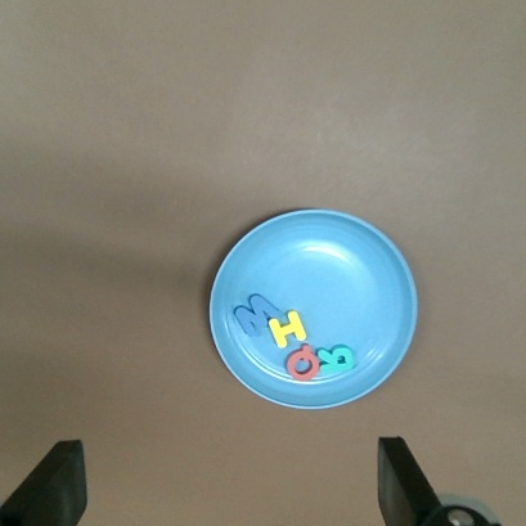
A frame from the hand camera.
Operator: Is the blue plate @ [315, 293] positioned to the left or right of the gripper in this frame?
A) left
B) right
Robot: B) right
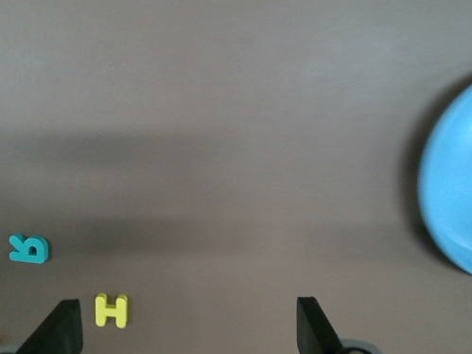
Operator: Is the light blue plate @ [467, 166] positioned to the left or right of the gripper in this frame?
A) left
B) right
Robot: B) right
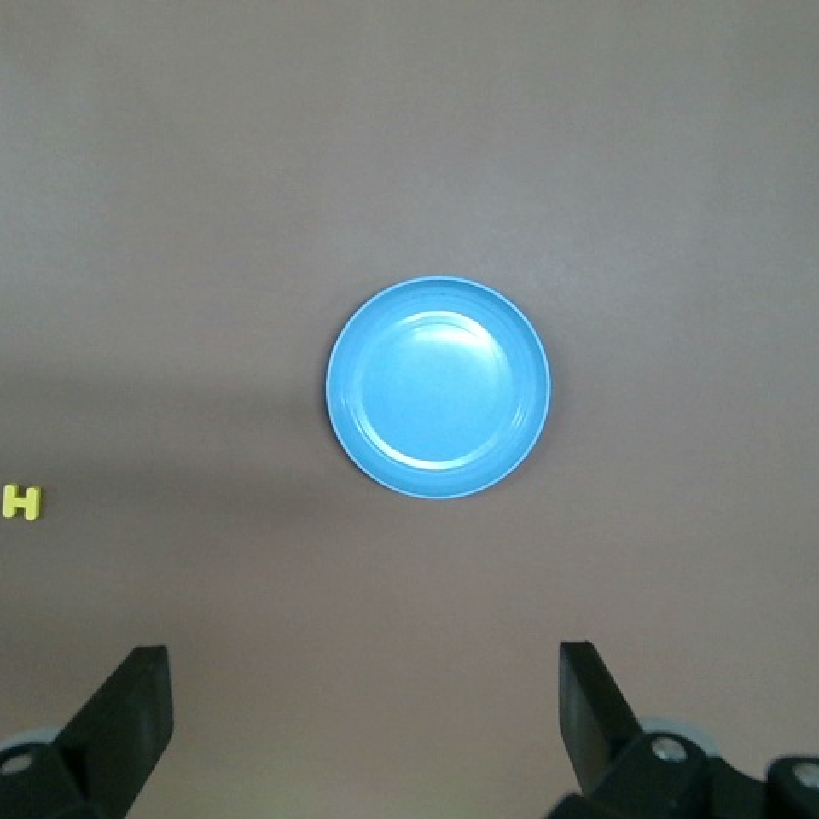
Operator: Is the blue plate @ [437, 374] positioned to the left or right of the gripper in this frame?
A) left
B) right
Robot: B) right
